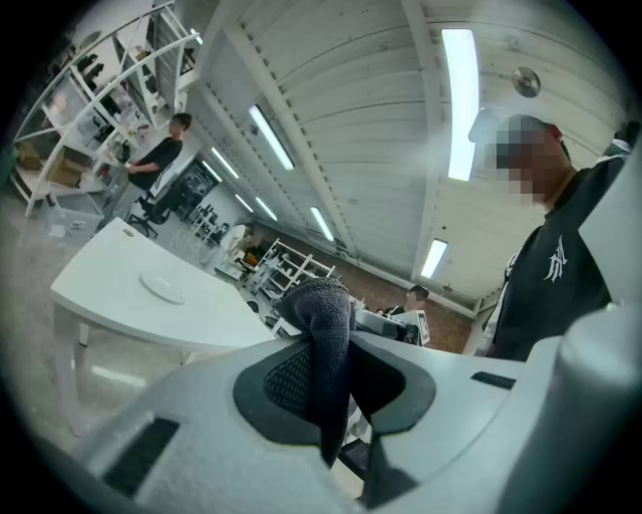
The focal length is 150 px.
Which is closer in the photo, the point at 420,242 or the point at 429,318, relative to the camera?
the point at 420,242

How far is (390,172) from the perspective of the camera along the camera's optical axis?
2.02 meters

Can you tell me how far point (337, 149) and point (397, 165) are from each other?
3.344 feet

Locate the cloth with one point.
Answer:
(324, 330)

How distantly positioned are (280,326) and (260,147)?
4145 mm

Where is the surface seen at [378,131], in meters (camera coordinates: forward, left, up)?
(1.566, -0.669, 1.626)

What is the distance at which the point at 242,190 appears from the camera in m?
5.35

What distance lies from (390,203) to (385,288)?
9.275ft

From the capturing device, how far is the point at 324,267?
503.6 cm

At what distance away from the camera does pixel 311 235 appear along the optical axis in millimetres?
5652

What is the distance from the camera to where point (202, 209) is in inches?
184.65

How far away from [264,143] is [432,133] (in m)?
3.51

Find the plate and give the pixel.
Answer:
[164, 290]

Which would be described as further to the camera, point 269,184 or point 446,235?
point 269,184

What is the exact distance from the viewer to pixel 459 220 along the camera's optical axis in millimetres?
1884

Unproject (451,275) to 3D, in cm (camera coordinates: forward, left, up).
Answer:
(298.6, -295.7, -43.1)

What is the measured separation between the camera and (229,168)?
4.24m

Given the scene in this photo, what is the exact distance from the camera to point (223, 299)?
0.73m

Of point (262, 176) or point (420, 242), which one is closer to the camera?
point (420, 242)
